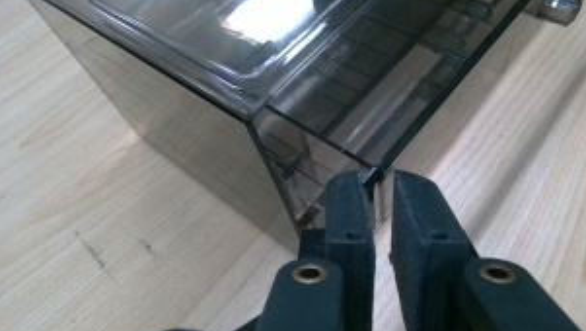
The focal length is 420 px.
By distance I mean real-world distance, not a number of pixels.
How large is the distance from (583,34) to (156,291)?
0.280 metres

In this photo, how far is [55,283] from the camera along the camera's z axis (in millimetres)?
212

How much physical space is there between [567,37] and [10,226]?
33.4 cm

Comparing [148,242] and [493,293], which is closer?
[493,293]

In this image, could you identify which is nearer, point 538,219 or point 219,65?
point 219,65

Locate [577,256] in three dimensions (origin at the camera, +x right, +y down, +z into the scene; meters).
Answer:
(0.126, 0.040, 0.173)

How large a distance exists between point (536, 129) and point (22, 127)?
30.1cm

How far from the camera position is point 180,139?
182mm

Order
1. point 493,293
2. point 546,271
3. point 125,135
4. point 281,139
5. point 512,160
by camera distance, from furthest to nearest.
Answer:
point 125,135 > point 512,160 > point 546,271 > point 281,139 > point 493,293

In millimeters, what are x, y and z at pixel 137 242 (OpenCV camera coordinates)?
(-77, 39, 217)

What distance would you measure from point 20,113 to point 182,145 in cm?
15.7

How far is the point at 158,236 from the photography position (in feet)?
0.710

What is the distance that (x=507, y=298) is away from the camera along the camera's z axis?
5.8cm

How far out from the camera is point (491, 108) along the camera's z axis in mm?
225

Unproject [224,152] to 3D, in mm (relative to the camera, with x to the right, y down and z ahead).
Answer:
(-22, -4, 141)

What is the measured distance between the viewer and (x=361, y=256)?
7.2 cm

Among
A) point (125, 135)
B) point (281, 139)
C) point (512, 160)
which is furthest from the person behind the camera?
point (125, 135)

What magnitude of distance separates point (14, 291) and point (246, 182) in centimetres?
14.1

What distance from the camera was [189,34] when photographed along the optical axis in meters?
0.131

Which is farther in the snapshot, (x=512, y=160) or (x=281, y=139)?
(x=512, y=160)

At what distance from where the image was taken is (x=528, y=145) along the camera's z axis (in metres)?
0.208

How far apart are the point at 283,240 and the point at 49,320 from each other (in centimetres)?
11.4

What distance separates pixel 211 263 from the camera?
0.667ft
